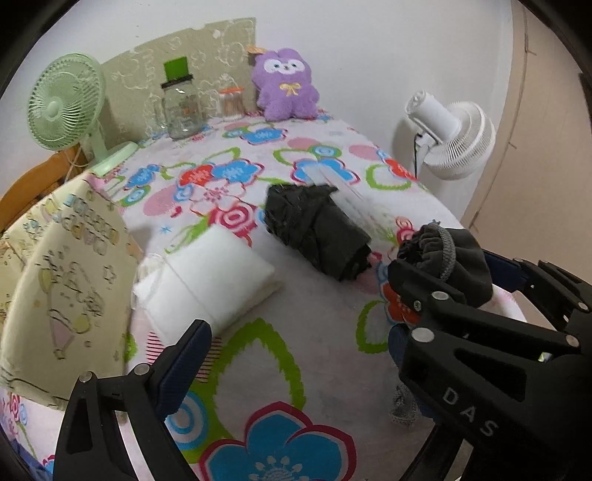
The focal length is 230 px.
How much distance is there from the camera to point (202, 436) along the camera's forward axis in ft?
0.303

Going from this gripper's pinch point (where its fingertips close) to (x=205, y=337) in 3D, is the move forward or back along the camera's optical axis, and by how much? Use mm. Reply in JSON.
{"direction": "back", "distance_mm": 28}

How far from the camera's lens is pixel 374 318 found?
0.142 metres

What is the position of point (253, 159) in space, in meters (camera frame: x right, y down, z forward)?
(-0.062, -0.137, 0.291)

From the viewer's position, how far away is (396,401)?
105mm

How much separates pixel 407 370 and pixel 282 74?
21.00 inches

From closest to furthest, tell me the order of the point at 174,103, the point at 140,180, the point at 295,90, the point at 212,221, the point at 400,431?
1. the point at 400,431
2. the point at 212,221
3. the point at 140,180
4. the point at 174,103
5. the point at 295,90

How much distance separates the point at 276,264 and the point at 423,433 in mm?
157

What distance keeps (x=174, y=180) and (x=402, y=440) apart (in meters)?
0.364

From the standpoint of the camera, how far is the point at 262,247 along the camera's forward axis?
0.184 meters

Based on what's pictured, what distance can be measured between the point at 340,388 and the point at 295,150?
12.06 inches

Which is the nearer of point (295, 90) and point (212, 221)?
point (212, 221)

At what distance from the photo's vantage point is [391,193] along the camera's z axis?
0.235m

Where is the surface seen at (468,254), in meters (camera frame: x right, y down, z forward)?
(0.096, -0.003, 0.102)

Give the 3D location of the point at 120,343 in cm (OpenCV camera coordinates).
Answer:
(-12.4, 5.9, 11.5)

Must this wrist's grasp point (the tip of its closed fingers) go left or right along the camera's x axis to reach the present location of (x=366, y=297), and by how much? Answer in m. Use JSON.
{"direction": "right", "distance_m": 0.048}

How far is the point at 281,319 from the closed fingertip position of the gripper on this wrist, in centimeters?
1.7

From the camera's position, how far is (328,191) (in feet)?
0.518

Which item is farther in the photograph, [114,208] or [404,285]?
[114,208]

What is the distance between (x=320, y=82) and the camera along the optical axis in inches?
19.19

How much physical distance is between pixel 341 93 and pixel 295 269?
0.612 m

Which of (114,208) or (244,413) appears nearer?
(244,413)

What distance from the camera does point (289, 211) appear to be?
16.5cm

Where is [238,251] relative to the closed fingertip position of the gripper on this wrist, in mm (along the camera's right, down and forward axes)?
(-40, -39, 21)

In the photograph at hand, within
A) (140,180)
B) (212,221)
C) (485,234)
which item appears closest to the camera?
(212,221)

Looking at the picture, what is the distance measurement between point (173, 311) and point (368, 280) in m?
0.134

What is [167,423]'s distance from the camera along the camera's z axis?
0.309 feet
